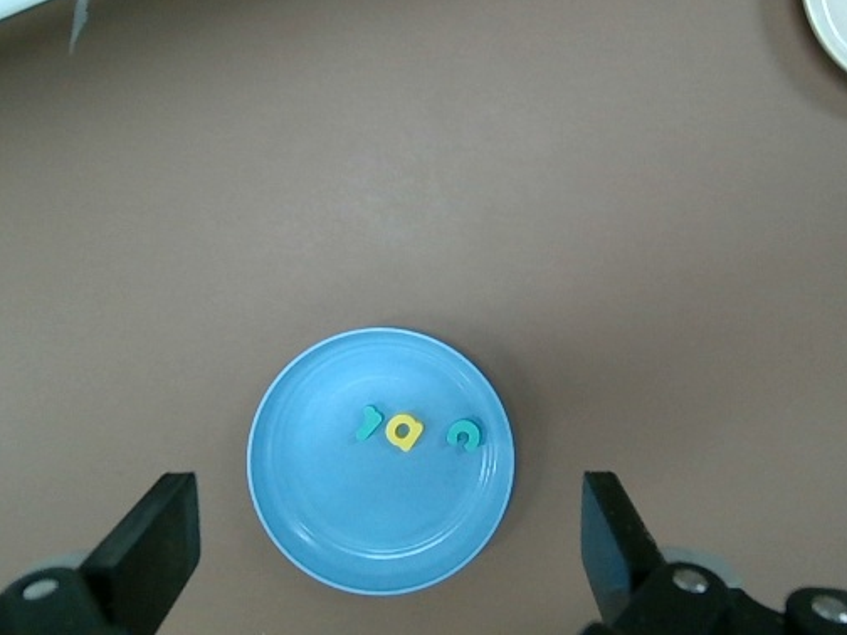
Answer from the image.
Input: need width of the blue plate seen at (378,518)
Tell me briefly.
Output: Width-wise, the blue plate seen at (378,518) comes in at 19.8 centimeters.
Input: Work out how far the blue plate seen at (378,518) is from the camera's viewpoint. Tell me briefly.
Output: From the viewpoint of this photo, the blue plate seen at (378,518) is 49.7 centimeters away.
